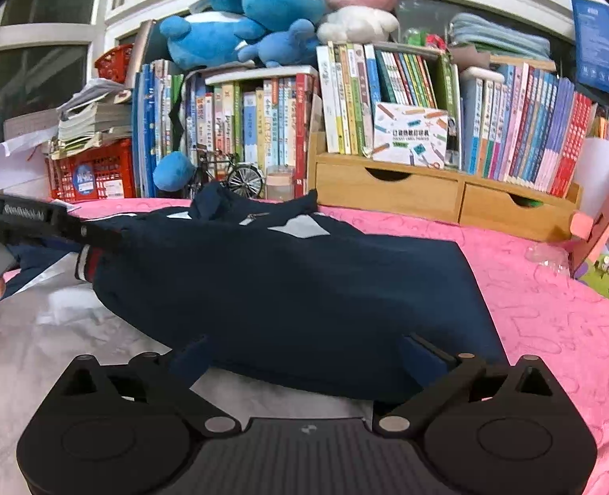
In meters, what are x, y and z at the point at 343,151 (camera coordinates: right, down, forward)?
(0.069, -0.171, 0.507)

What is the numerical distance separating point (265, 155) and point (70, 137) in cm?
45.7

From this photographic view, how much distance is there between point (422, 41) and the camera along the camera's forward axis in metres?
0.436

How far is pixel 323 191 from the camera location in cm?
47.0

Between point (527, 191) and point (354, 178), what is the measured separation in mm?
295

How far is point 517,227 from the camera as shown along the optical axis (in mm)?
395

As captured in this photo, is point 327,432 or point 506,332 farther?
point 506,332

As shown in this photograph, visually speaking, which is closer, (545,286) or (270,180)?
(545,286)

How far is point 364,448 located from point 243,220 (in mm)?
387

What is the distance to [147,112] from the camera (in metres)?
0.480

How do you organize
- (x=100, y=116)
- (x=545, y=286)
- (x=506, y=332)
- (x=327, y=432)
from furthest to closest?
1. (x=100, y=116)
2. (x=545, y=286)
3. (x=506, y=332)
4. (x=327, y=432)

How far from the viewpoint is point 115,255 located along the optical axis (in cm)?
20.4

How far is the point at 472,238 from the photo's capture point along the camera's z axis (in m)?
0.383

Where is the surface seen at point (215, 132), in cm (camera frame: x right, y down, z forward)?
(-16.6, -21.7, 51.3)

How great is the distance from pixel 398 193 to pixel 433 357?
0.379 m

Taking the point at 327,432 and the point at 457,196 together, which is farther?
the point at 457,196

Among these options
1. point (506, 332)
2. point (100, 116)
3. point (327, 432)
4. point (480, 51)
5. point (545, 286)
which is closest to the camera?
point (327, 432)

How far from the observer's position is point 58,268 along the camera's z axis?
0.255 m

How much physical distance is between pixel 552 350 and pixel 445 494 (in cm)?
24.1

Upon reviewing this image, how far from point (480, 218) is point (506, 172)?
4.08 inches

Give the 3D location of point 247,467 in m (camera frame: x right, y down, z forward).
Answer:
(-0.010, 0.038, 0.041)

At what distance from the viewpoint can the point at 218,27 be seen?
417 millimetres

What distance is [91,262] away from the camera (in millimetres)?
212
